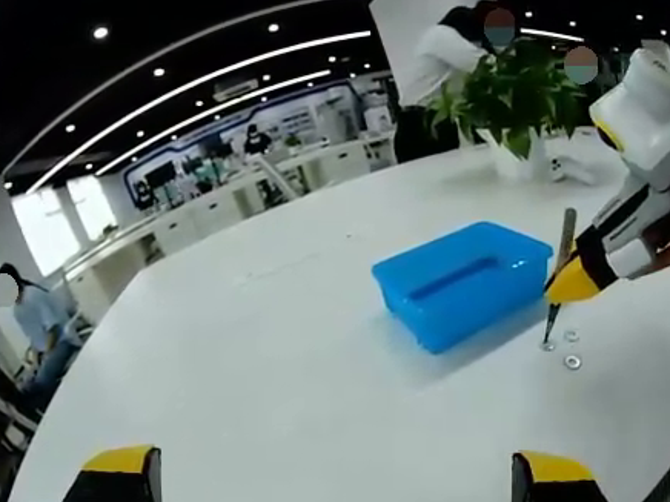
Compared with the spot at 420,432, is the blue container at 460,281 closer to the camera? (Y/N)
N
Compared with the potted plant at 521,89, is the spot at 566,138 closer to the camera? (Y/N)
N
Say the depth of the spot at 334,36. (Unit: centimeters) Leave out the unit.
411.4
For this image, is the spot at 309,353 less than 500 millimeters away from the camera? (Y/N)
Y
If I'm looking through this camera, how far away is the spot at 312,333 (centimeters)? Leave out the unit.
36.6
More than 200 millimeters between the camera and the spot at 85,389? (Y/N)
Y
